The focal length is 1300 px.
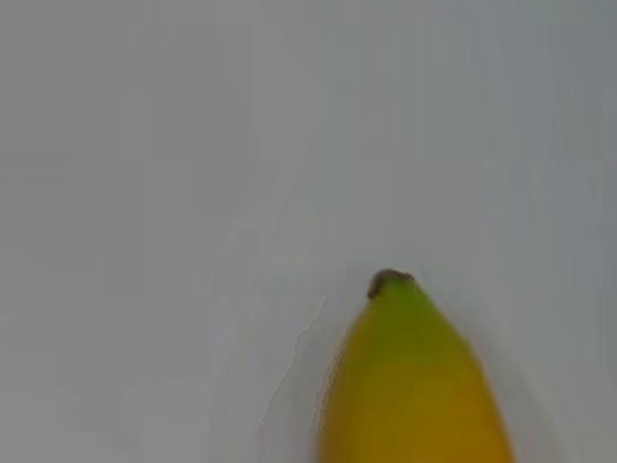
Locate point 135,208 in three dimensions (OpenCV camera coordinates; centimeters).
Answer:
(-3.7, -0.5, 27.7)

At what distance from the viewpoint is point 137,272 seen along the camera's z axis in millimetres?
270

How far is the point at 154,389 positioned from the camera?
0.259 metres

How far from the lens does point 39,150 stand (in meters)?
0.282

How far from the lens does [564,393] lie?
10.42 inches

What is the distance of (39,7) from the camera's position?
0.299m

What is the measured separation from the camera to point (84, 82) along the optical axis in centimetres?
29.0

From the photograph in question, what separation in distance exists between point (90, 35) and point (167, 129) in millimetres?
31

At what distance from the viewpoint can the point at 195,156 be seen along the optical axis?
0.928 feet

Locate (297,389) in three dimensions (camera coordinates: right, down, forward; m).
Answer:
(-0.002, 0.031, 0.261)

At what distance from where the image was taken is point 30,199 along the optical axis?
276 millimetres

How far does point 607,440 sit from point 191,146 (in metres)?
0.103

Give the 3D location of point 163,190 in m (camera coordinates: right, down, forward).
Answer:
(-0.031, -0.009, 0.279)

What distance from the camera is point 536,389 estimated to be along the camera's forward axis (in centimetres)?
26.5
